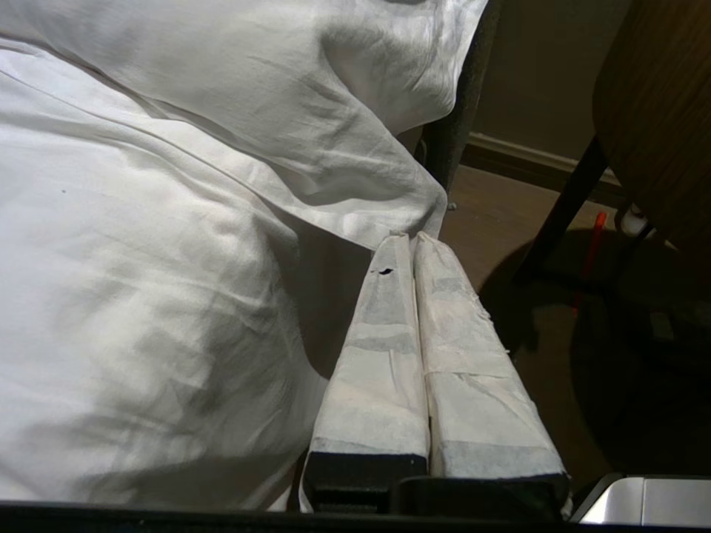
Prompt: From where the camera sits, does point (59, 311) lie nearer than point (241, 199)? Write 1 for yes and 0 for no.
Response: 1

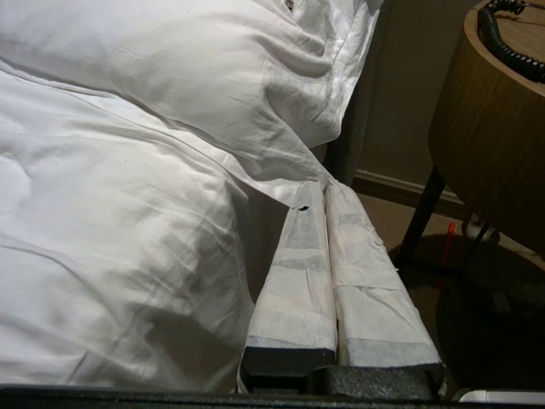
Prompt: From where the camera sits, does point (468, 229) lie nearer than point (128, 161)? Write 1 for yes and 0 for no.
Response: 0

